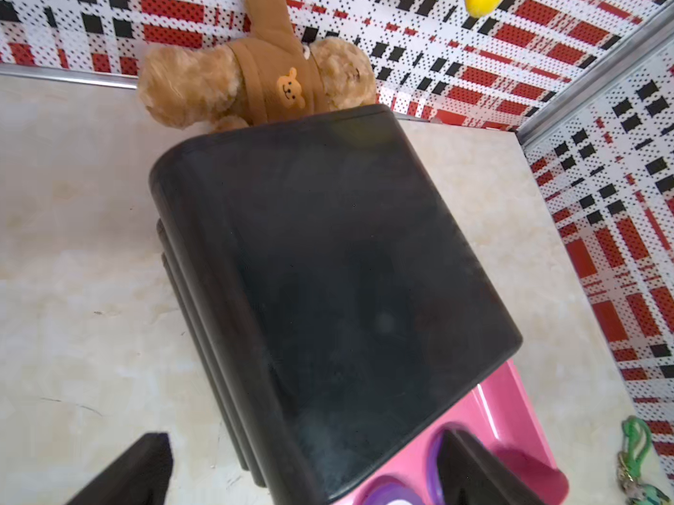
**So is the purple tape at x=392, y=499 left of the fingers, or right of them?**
right

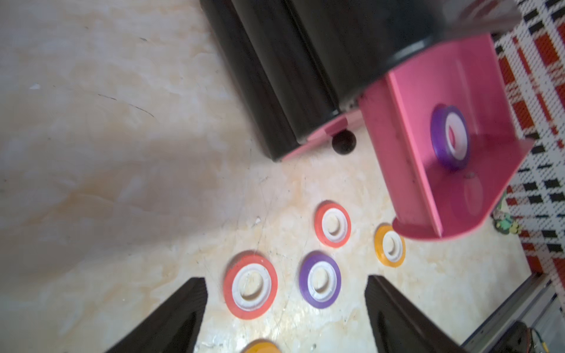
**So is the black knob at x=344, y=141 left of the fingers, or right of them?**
right

